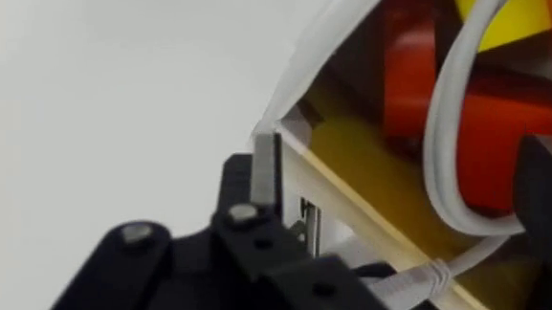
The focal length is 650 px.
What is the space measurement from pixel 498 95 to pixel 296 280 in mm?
193

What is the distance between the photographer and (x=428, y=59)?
24.3cm

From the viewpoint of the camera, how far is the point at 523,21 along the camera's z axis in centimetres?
24.5

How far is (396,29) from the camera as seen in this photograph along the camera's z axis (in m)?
0.24

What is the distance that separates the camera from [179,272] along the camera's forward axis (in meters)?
0.12

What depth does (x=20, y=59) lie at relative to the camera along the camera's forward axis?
340 millimetres

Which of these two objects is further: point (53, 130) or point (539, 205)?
point (53, 130)

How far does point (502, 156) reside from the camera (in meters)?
0.27

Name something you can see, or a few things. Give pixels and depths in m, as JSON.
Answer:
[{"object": "yellow block", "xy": [520, 20], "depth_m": 0.245}]

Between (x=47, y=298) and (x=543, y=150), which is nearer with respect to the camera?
(x=543, y=150)

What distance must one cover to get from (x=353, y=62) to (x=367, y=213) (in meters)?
0.10

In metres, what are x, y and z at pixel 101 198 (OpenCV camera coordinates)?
(-0.097, 0.024, 0.370)

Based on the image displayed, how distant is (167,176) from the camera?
35.7 cm

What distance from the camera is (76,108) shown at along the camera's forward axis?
1.140 feet

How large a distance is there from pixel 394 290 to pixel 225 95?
5.77 inches

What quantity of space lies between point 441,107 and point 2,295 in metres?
0.32

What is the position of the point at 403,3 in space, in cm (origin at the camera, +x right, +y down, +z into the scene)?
(4.9, -5.8, 24.8)

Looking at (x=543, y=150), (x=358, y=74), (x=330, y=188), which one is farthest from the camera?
(x=358, y=74)
